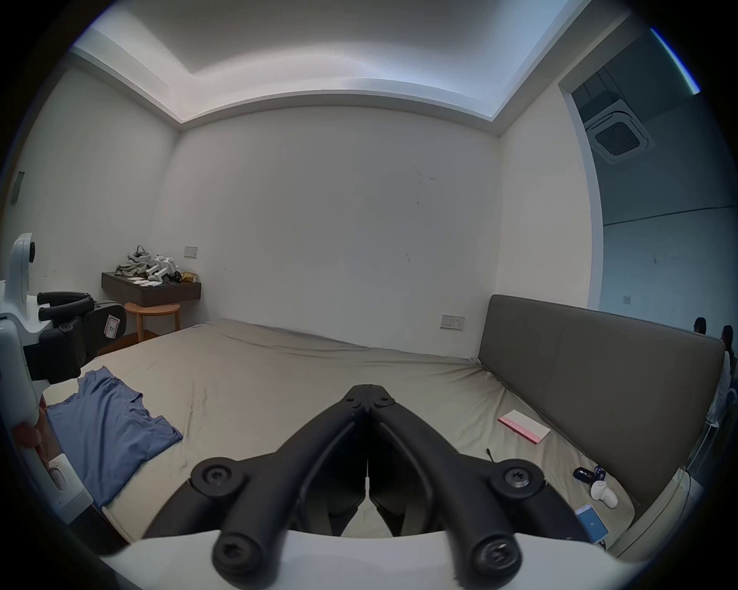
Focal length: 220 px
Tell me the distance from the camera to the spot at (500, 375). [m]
about 1.1m
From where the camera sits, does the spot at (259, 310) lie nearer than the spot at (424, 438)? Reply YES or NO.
NO
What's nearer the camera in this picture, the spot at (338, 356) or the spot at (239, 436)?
the spot at (239, 436)
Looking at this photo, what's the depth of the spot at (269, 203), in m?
about 1.4m
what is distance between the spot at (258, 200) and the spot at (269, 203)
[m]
about 0.1m
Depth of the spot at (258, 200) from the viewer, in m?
about 1.4m
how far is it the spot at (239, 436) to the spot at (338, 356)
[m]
about 0.8m
